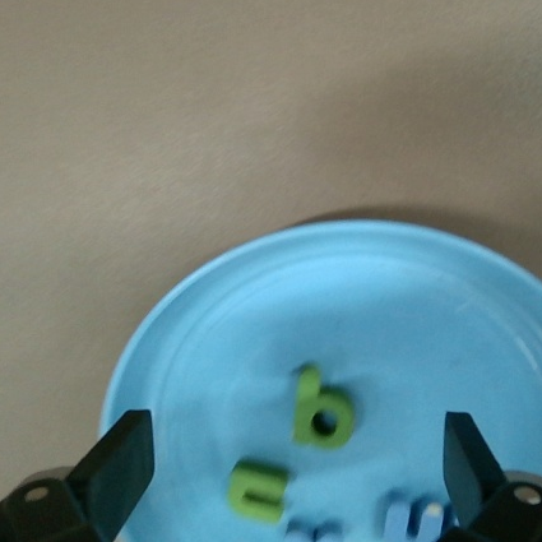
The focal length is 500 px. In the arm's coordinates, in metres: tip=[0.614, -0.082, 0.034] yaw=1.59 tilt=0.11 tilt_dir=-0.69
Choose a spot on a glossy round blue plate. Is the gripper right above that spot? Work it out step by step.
Glossy round blue plate: pixel (529, 324)
Going straight down, the gripper lands at: (307, 400)
Error right in the image ~ 0.084 m
Error up in the image ~ 0.030 m
Image right, in the arm's axes = (cos(yaw), sin(yaw)) = (cos(1.59), sin(1.59)) = (-0.019, 1.000)
Image up, in the arm's axes = (-sin(yaw), cos(yaw)) = (-1.000, -0.019)
Move = error right * image right + error up * image up = 0.084 * (-0.019, 1.000) + 0.030 * (-1.000, -0.019) = (-0.032, 0.083) m
Goal = tip + move = (0.614, -0.082) + (-0.032, 0.083) = (0.582, 0.001) m
Length of the move = sqrt((-0.032)**2 + 0.083**2) = 0.089 m
Lined up (within 0.02 m)? 0.089 >= 0.02, so no
